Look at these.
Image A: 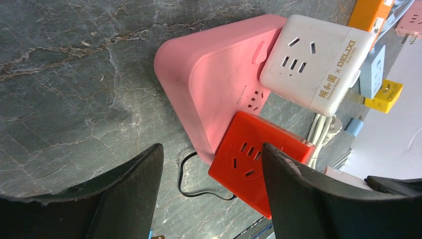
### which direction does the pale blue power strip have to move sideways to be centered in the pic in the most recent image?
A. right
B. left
B.

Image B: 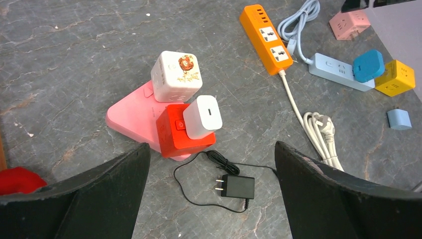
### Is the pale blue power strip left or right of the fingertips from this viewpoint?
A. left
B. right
B.

